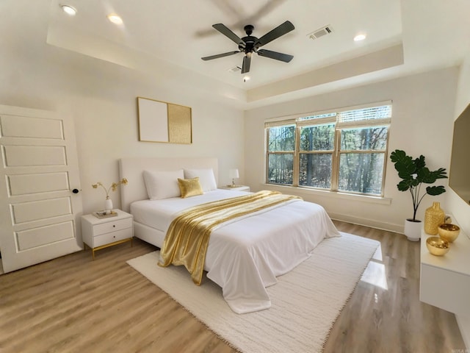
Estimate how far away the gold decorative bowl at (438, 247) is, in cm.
147.2
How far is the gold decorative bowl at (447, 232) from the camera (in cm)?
163.4
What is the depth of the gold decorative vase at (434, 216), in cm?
194.5
